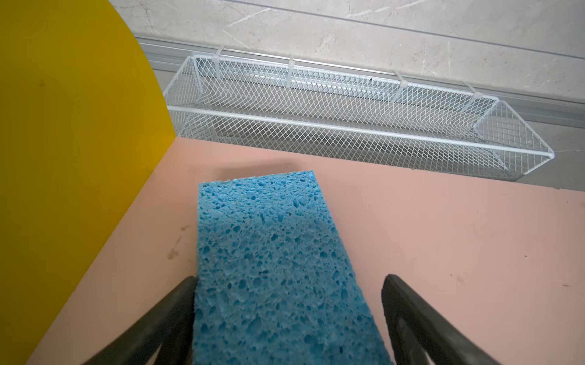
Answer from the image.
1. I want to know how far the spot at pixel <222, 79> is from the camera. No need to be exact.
About 28 cm from the camera.
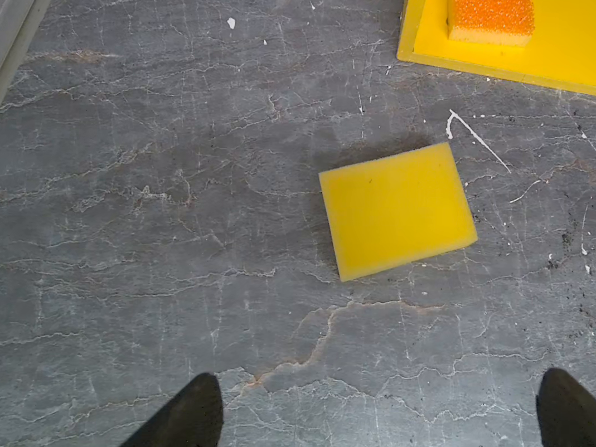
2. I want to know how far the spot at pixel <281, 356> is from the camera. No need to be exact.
About 27 cm from the camera.
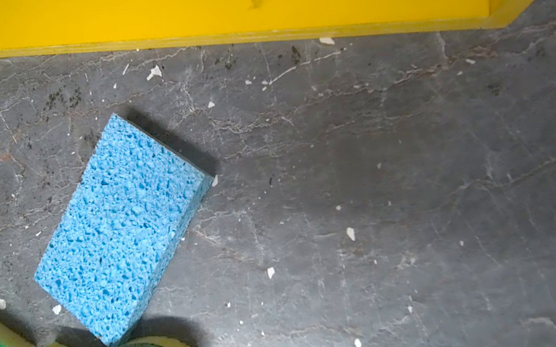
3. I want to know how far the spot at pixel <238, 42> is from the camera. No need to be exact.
About 21 cm from the camera.
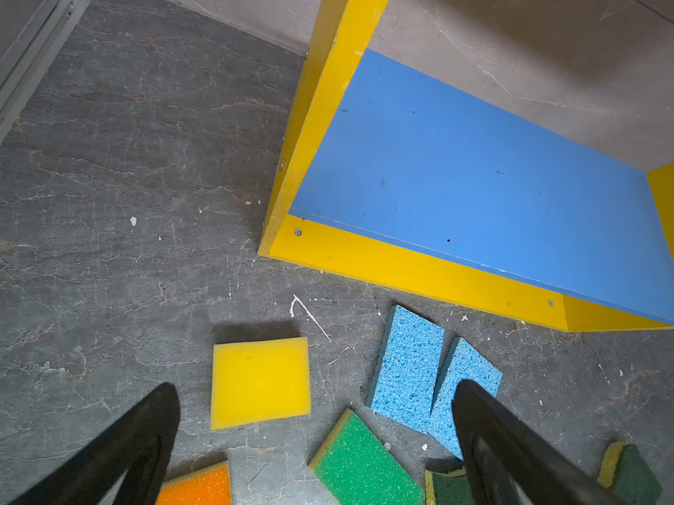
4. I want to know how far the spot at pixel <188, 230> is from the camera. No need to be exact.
About 32 cm from the camera.
